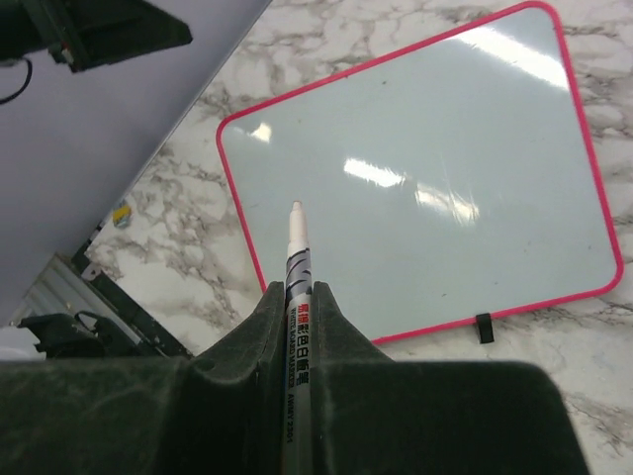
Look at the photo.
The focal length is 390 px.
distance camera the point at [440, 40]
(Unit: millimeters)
Close to 365mm.
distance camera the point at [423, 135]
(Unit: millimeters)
Close to 377mm.
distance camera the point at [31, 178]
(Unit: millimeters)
Close to 610mm.
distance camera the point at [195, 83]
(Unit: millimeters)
Close to 761mm.
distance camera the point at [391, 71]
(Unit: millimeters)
Close to 377mm.
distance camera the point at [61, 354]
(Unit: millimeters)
Close to 444mm.
